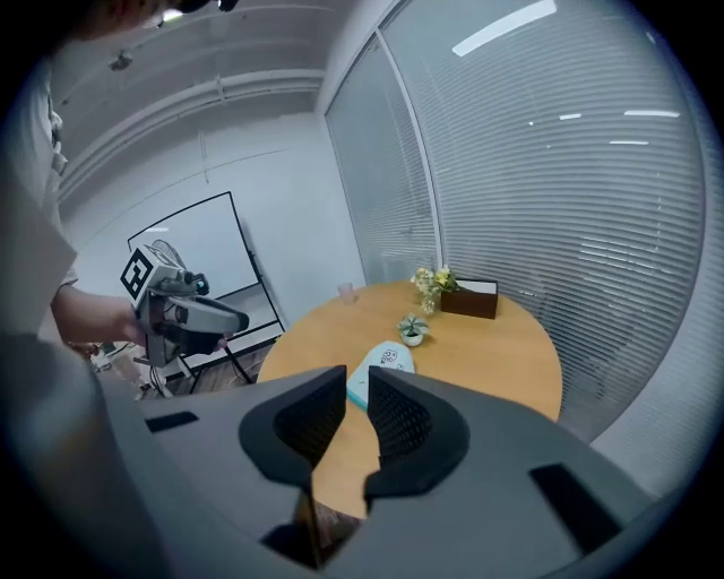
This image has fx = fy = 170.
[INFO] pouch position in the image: 385,361
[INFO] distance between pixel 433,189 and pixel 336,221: 55 inches
